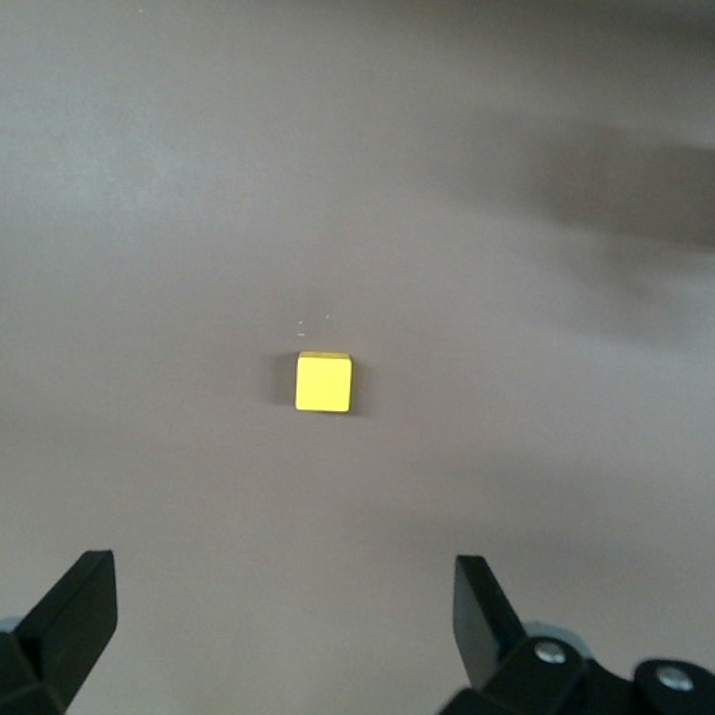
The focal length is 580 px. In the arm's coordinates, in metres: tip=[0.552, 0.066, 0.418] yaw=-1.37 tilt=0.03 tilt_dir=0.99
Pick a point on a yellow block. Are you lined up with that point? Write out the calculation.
Yellow block: pixel (322, 386)
Going straight down, the gripper lands at: (320, 385)
Offset right in the image ≈ 0.002 m
Offset up in the image ≈ -0.001 m
Image right, in the arm's axes = (cos(yaw), sin(yaw)) = (cos(-1.37), sin(-1.37)) = (0.199, -0.980)
Image up, in the arm's axes = (-sin(yaw), cos(yaw)) = (0.980, 0.199)
Move = offset right × image right + offset up × image up = 0.002 × (0.199, -0.980) + (-0.001) × (0.980, 0.199) = (-0.001, -0.002) m
Target = tip + move = (0.552, 0.066) + (-0.001, -0.002) = (0.551, 0.064) m
Length of the move = √((-0.001)² + (-0.002)²) = 0.002 m
Lined up (within 0.02 m)? 0.002 < 0.02, so yes
